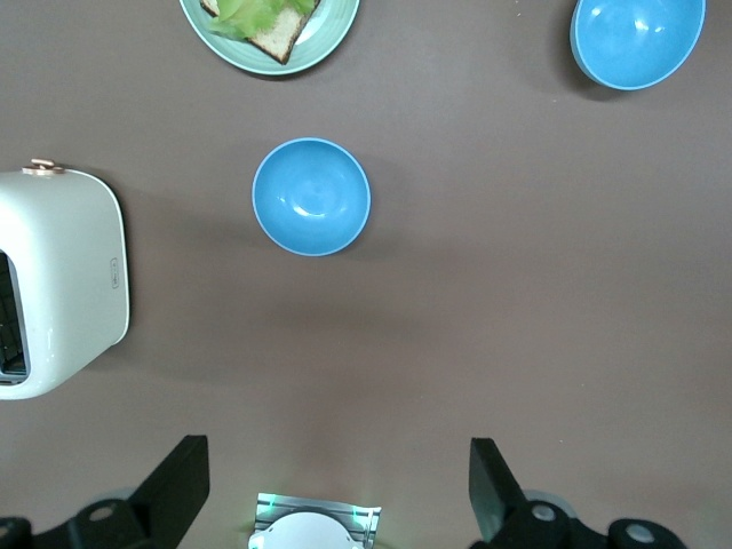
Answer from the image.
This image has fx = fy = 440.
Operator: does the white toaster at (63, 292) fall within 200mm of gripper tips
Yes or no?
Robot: no
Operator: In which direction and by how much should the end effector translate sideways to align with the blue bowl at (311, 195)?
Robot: The lateral move that lines the hand up with the blue bowl at (311, 195) is 62mm left.
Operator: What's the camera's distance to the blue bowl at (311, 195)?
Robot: Measured from the camera, the blue bowl at (311, 195) is 548mm away.
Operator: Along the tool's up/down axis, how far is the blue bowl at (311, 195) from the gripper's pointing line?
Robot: To line the gripper up with the blue bowl at (311, 195) in its own frame, it must move 132mm up.
